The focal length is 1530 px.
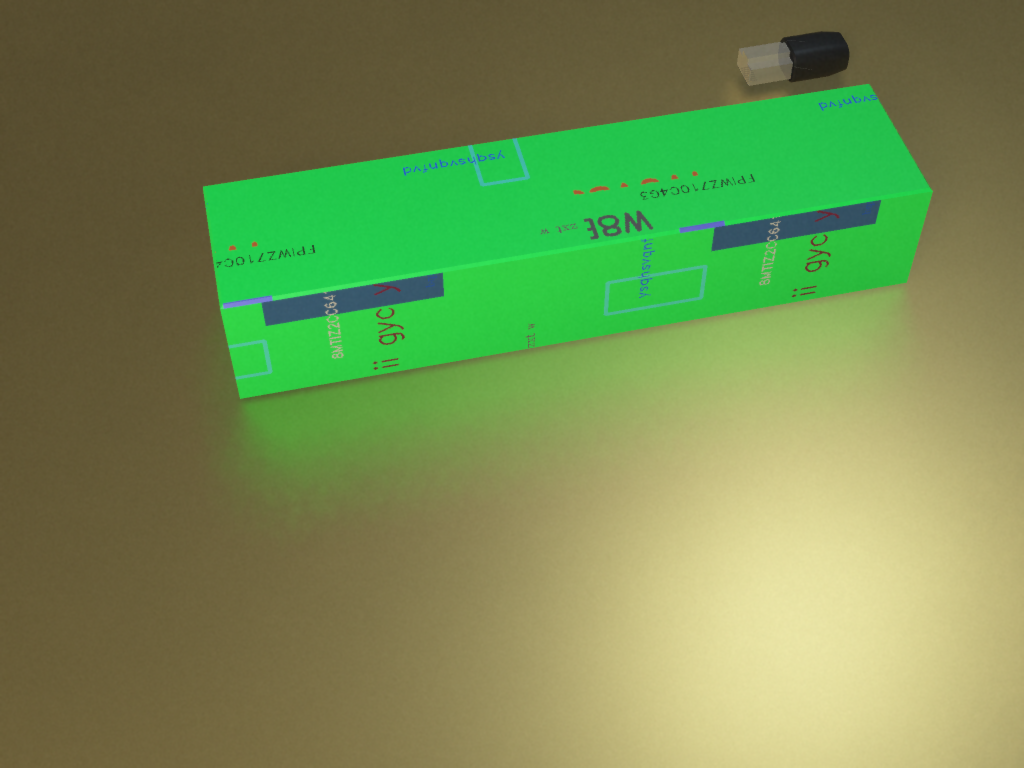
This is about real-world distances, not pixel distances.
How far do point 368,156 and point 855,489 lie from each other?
19.0 cm

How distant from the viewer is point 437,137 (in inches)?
19.48

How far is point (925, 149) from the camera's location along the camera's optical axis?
1.610 ft

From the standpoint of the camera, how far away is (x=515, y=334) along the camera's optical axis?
1.410 feet

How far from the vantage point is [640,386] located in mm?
428

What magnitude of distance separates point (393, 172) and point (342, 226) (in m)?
0.025

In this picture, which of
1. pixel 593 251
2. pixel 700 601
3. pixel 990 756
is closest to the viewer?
pixel 990 756

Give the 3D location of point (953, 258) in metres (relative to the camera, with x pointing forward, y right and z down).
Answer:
(0.459, 0.133, -0.038)

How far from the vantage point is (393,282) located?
15.86 inches

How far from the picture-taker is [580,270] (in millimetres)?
416

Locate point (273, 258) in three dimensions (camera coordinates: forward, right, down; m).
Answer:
(0.407, -0.064, -0.033)

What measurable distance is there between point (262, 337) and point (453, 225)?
6.0 cm

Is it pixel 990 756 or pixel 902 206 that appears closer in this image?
pixel 990 756

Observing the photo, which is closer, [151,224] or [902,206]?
[902,206]

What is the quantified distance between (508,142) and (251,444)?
0.112m

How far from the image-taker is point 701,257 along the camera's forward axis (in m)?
0.423

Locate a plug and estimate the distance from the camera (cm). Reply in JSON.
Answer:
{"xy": [795, 58], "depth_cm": 50.3}

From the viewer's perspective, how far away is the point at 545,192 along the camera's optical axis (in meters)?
0.423
